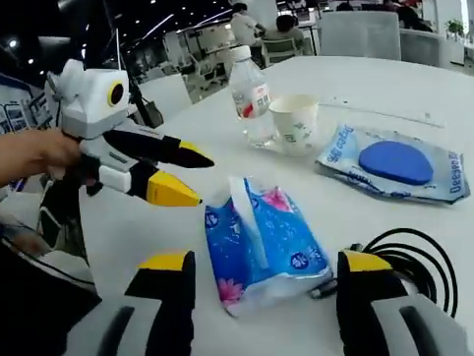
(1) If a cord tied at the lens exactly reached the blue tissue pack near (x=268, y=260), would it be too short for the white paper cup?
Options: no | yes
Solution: yes
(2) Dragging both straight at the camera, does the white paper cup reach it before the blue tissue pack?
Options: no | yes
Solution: no
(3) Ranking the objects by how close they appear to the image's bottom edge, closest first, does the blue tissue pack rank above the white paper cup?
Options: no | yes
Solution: yes
